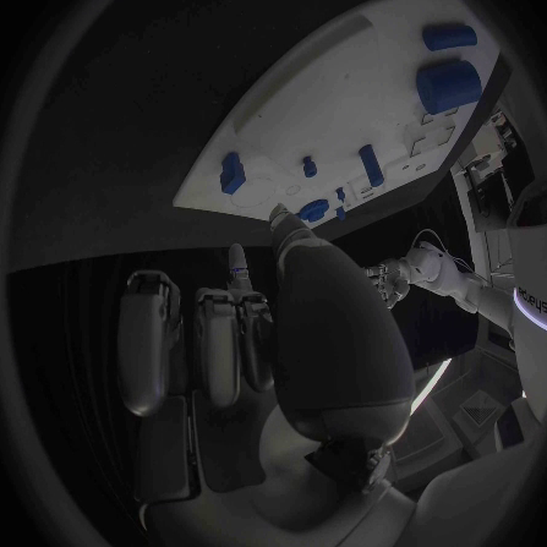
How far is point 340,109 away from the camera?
0.098 meters

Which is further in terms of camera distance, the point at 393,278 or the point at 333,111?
the point at 393,278

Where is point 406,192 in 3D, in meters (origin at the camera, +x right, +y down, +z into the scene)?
(0.411, -0.201, 0.383)

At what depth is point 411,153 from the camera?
15.3 centimetres

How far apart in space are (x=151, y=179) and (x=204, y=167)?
0.057m

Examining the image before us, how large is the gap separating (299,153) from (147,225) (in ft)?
0.695

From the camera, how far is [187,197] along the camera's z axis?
0.169 meters

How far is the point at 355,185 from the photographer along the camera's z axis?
251 millimetres

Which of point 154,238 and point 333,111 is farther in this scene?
point 154,238

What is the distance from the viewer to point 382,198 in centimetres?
38.5

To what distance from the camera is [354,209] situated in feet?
1.389

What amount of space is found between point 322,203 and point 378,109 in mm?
195

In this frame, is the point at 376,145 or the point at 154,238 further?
the point at 154,238

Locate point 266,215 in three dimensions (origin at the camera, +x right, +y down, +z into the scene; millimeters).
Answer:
(-13, -85, 294)

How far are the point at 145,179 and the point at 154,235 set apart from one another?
11.9 centimetres

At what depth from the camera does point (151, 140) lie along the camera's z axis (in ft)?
0.301

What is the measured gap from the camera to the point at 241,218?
0.280 m

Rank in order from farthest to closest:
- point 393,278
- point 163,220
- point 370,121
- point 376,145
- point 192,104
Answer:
point 393,278, point 163,220, point 376,145, point 370,121, point 192,104

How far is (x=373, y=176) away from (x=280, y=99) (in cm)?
12.1

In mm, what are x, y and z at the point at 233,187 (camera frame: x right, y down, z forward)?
(-37, -63, 141)

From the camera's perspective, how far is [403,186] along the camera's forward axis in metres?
0.327

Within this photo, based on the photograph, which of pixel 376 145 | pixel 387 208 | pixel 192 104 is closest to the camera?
pixel 192 104

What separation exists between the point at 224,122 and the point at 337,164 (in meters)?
0.133
